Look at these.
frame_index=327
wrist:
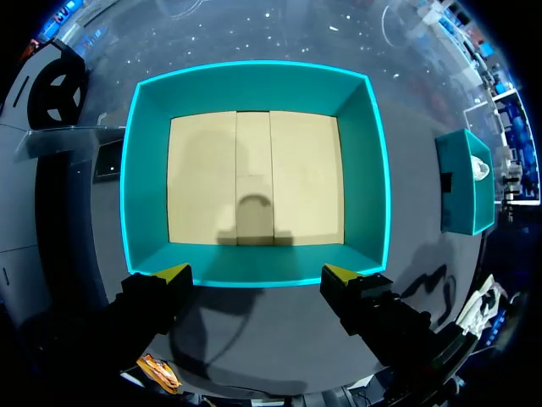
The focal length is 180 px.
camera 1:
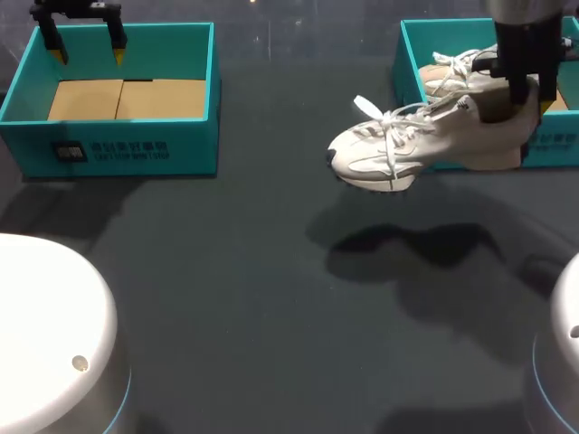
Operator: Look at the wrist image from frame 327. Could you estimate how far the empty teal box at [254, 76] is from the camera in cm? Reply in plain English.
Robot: Along the camera's viewing axis, the empty teal box at [254, 76] is 22.4 centimeters out.
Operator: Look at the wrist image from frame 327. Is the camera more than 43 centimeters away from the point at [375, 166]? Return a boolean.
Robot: False
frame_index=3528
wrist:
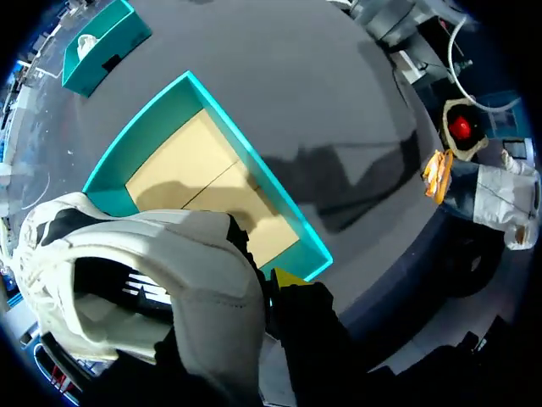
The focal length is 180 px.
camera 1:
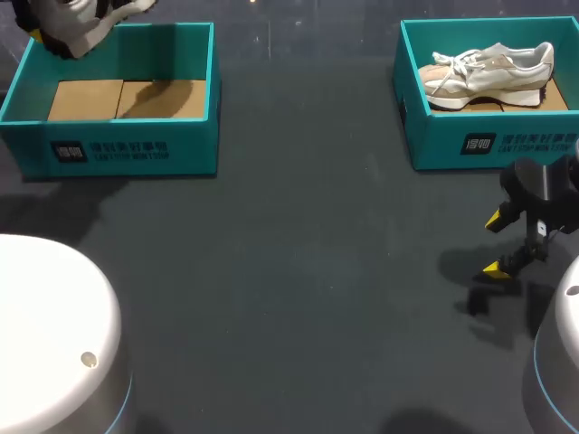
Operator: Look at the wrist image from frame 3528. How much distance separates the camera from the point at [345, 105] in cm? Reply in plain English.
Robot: The point at [345, 105] is at a depth of 35.8 centimeters.
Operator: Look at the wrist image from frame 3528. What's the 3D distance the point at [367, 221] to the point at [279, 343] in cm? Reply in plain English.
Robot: Taking depth into account, the point at [367, 221] and the point at [279, 343] are 44.6 centimeters apart.
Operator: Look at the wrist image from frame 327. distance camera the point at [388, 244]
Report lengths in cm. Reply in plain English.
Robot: The point at [388, 244] is at a depth of 20.5 centimeters.
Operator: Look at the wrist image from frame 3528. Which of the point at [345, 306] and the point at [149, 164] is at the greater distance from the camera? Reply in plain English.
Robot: Out of the point at [345, 306] and the point at [149, 164], the one further from the camera is the point at [345, 306].
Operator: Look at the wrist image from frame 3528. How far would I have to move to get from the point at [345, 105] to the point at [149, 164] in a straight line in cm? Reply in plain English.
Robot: The distance of the point at [345, 105] from the point at [149, 164] is about 48.2 centimeters.
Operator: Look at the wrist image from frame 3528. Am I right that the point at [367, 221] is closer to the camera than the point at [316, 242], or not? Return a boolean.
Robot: False
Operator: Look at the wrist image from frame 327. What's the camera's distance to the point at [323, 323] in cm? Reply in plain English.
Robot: From the lens, the point at [323, 323] is about 34.4 centimeters away.
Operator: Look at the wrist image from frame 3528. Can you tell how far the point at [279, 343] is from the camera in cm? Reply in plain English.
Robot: The camera's distance to the point at [279, 343] comes out to 43.2 centimeters.
